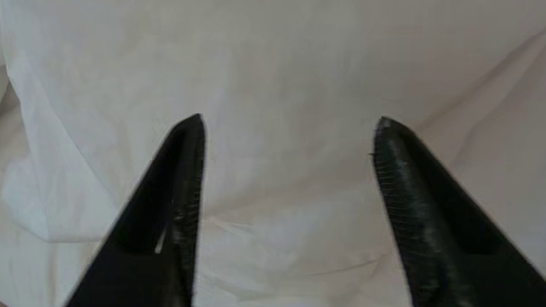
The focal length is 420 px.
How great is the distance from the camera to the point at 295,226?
0.195 metres

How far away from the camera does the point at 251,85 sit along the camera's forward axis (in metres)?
0.171

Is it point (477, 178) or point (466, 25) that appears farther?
point (477, 178)

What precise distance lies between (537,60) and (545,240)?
82 millimetres

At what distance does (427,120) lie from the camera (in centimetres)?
17.7

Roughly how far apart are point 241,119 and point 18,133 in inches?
12.30

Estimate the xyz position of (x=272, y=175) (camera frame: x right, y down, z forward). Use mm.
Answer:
(-1, 10, 186)

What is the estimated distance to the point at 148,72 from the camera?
184 mm

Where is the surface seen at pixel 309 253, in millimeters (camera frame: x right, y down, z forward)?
(17, 47, 198)

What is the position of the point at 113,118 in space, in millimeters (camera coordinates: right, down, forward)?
(-77, -17, 201)

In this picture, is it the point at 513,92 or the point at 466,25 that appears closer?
the point at 466,25

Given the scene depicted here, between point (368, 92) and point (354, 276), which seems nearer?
point (368, 92)

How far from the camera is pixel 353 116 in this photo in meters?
0.167

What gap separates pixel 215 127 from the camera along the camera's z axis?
7.24 inches

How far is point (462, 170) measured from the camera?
8.05 inches

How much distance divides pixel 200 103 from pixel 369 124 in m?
0.071

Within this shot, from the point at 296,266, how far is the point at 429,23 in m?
0.119

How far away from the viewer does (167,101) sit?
187mm

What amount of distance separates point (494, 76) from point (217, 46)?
128 mm

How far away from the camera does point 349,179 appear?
182 millimetres

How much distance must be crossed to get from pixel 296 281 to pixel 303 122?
80 millimetres
